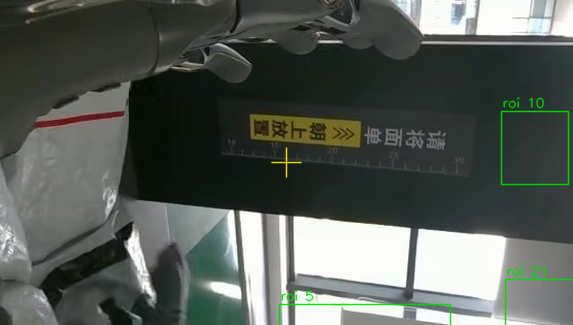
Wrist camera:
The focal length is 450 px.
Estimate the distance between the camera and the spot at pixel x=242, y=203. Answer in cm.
37.9
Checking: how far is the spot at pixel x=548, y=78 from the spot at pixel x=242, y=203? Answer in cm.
25.0
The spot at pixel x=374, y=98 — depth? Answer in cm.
32.8
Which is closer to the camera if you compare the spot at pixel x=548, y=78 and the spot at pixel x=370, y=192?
spot at pixel x=548, y=78
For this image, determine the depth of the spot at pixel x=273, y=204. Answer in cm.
37.2
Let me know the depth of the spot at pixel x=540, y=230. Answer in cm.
32.8
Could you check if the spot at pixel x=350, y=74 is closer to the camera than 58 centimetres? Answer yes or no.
yes
